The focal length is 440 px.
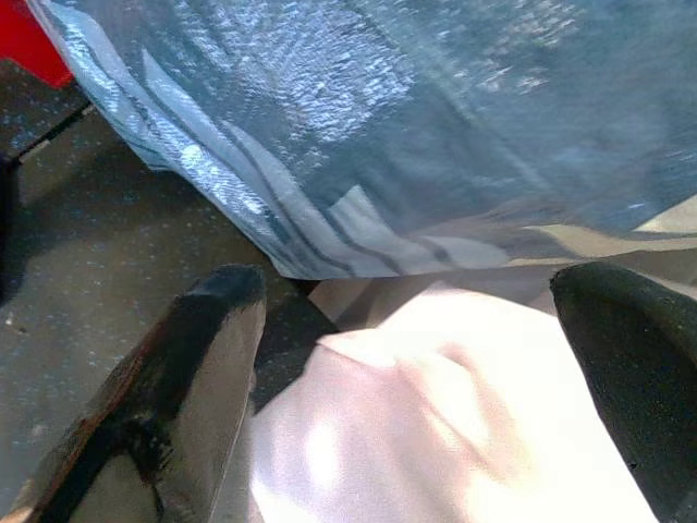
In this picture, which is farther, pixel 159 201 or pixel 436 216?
pixel 159 201

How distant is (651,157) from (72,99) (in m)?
0.578

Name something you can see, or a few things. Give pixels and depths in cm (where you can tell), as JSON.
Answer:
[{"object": "pale sheet", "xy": [436, 425]}, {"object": "blue tarp", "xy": [382, 120], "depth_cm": 16.5}]

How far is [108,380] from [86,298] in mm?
527

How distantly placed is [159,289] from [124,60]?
1.210 ft

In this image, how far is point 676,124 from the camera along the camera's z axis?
11.3cm

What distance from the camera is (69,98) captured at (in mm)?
505

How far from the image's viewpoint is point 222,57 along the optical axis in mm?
191

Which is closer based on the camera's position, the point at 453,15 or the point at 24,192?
the point at 453,15

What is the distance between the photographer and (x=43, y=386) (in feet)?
1.615

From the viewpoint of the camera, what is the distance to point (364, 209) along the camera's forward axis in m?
0.223

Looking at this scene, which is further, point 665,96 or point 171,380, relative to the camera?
point 665,96

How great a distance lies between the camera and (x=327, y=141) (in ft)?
0.635

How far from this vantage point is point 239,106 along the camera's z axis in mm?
214

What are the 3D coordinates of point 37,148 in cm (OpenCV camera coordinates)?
(-35.6, -12.3, 49.9)

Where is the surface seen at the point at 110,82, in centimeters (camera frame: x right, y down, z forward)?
(-15.3, -11.2, 28.1)

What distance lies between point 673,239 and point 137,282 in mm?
542

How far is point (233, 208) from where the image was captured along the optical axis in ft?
1.176
